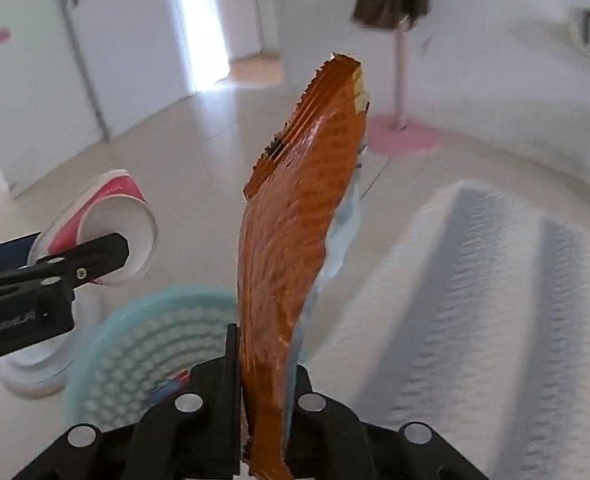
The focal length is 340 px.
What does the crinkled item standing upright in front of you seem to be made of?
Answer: It seems to be made of thin, shiny plastic film.
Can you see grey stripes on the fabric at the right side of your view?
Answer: Yes, you can.
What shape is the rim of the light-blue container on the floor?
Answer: Its rim looks round.
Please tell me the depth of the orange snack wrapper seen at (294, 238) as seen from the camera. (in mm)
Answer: about 75 mm
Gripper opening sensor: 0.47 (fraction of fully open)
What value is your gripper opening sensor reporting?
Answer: 0.47 of fully open
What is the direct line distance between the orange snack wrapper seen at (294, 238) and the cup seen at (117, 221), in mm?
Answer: about 125 mm
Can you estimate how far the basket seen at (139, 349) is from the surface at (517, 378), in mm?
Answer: about 424 mm
